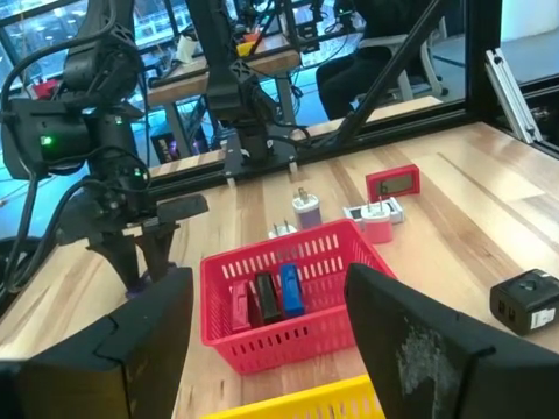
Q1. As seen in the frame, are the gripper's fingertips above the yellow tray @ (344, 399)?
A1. Yes.

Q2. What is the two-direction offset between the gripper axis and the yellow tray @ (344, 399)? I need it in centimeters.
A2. Move 5.3 centimeters right and 12.6 centimeters down.

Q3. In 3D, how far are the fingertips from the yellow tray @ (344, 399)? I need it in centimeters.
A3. That's about 15.7 centimeters.

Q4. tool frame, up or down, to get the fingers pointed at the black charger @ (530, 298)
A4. It's down.

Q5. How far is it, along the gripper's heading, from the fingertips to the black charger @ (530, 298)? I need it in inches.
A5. Around 5.3 inches forward.

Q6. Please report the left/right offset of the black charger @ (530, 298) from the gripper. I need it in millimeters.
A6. Close to 199 millimeters right.

